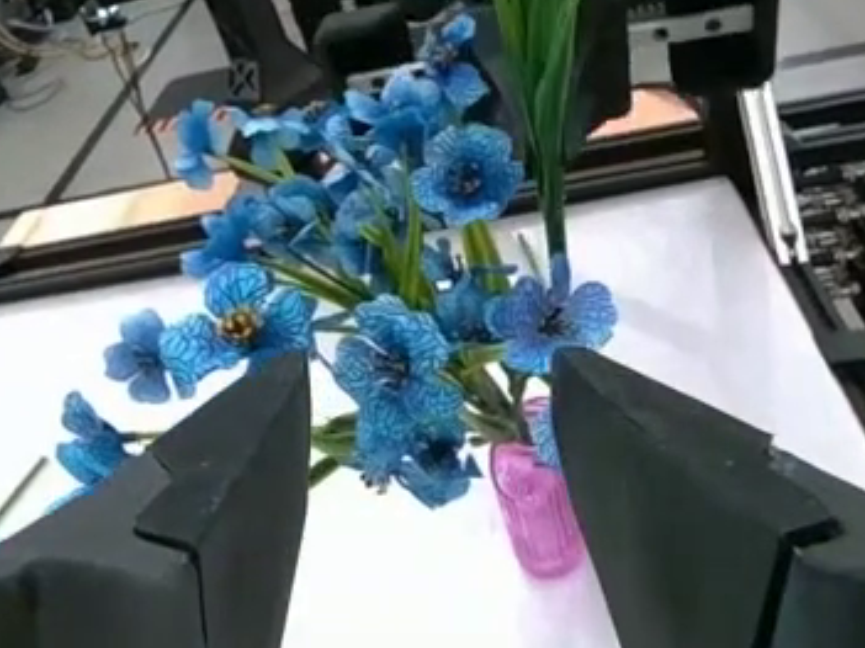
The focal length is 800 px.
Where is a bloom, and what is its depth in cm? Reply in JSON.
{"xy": [467, 178], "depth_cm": 23.7}
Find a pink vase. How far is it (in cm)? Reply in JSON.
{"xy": [528, 484], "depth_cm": 39.0}
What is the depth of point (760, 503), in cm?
6.3
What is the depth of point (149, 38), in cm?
425.2
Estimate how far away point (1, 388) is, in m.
0.688
